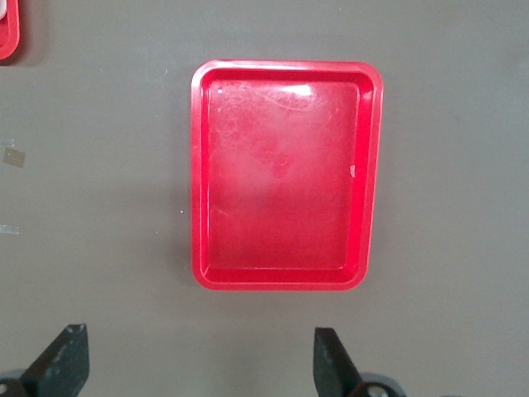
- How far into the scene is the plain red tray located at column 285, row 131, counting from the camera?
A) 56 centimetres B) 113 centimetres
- A)
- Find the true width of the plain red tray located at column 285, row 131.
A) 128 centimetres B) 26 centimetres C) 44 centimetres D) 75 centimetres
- B)
